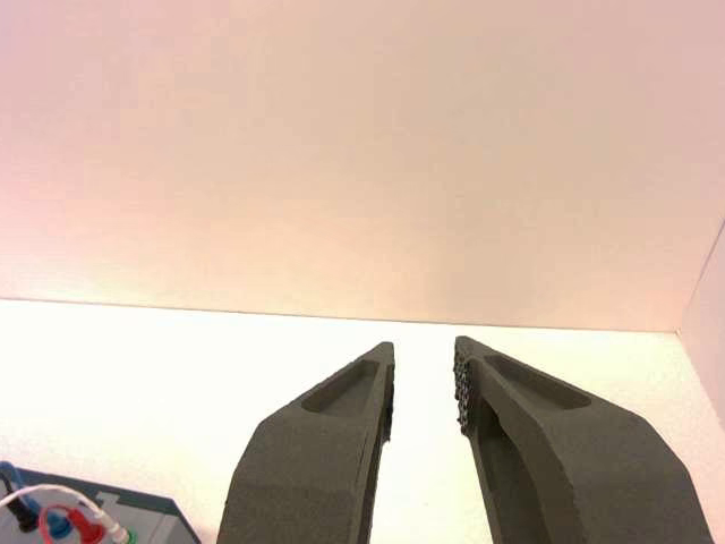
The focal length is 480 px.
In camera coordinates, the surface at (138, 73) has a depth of 42.2 cm.
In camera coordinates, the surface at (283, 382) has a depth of 47.4 cm.
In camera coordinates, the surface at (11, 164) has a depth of 49.0 cm.
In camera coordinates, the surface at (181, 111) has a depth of 43.4 cm.
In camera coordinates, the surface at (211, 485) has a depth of 39.6 cm.
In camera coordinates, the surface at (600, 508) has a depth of 6.7 cm.
